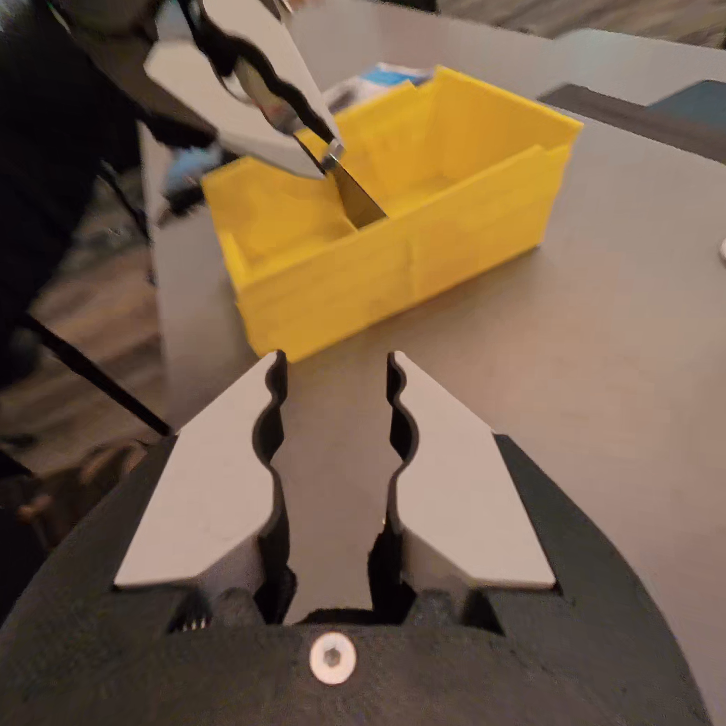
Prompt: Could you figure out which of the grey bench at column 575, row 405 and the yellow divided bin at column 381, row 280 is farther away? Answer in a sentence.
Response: Measured from the camera, the farther of the grey bench at column 575, row 405 and the yellow divided bin at column 381, row 280 is the yellow divided bin.

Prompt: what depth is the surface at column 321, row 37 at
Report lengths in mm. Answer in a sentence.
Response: From the lens, the surface at column 321, row 37 is about 1131 mm away.

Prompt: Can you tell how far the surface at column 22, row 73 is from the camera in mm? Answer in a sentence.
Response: From the viewpoint of this photo, the surface at column 22, row 73 is 236 mm away.

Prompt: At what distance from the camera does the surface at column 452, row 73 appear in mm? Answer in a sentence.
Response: The surface at column 452, row 73 has a depth from the camera of 419 mm.

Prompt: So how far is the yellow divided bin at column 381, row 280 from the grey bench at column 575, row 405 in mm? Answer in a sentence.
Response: The segment joining the yellow divided bin at column 381, row 280 and the grey bench at column 575, row 405 has a length of 176 mm.

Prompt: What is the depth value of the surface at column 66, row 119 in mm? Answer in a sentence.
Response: Along the camera's viewing axis, the surface at column 66, row 119 is 259 mm out.

